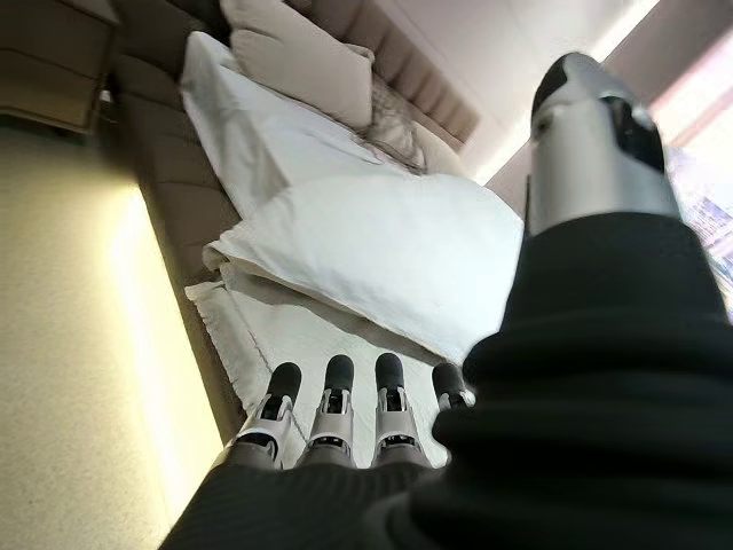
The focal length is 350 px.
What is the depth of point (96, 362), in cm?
62.3
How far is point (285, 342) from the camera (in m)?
0.541
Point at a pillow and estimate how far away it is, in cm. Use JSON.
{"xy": [283, 52], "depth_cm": 109.4}
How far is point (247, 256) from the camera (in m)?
0.569
